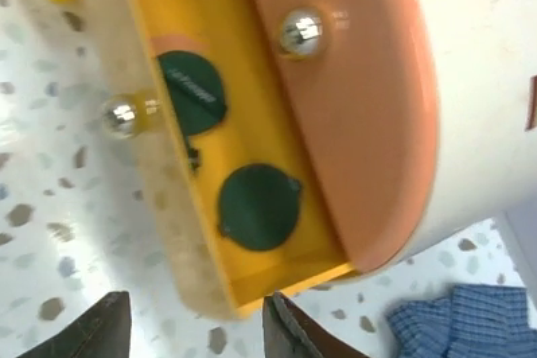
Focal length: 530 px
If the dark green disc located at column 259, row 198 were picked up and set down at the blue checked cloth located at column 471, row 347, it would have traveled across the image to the right.
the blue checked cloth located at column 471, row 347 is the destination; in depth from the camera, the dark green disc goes farther
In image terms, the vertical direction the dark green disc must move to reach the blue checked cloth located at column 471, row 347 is down.
